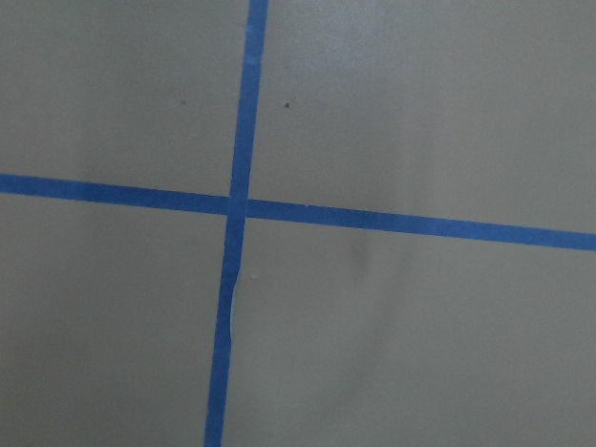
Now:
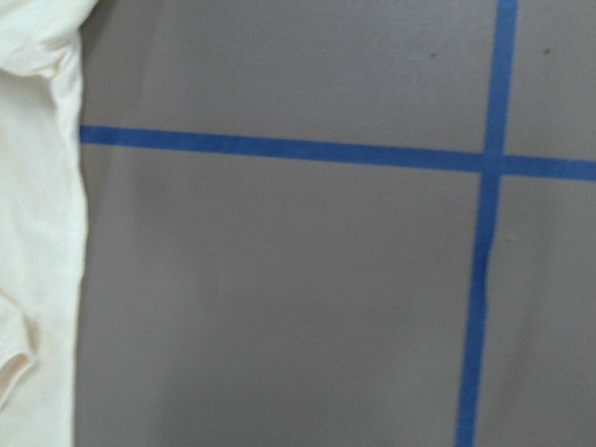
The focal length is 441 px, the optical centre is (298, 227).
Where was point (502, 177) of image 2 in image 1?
[246, 220]
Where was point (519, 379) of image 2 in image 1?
[261, 408]
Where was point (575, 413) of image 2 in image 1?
[311, 437]
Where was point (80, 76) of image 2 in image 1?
out of view
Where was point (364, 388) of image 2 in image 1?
[114, 422]
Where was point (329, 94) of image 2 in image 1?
[79, 132]
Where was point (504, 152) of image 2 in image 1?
[248, 196]
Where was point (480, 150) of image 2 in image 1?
[226, 194]
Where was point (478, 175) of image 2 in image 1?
[225, 217]
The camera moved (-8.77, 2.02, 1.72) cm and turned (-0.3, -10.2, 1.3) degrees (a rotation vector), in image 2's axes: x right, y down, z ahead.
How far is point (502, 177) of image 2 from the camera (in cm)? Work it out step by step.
In image 1: (246, 220)
Lens distortion: small
With the camera's turn undone = (246, 220) rotated by (0.3, 10.2, -1.3) degrees = (325, 218)
Parallax in x = 325 - 502 = -177 px
Pixels from centre = 325 - 298 = 27 px
Depth = (focal length · move right - pixels from centre · move ahead) / parallax = (441 · (-8.77) - 27 · 1.72) / (-177) = (-3867.57 - 46.44) / (-177) = -3914.01 / (-177) = 22.1 cm
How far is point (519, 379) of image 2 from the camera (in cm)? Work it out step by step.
In image 1: (261, 408)
Lens distortion: small
With the camera's turn undone = (261, 408) rotated by (0.3, 10.2, -1.3) degrees = (344, 406)
Parallax in x = 344 - 519 = -175 px
Pixels from centre = 344 - 298 = 46 px
Depth = (focal length · move right - pixels from centre · move ahead) / parallax = (441 · (-8.77) - 46 · 1.72) / (-175) = (-3867.57 - 79.12) / (-175) = -3946.69 / (-175) = 22.6 cm
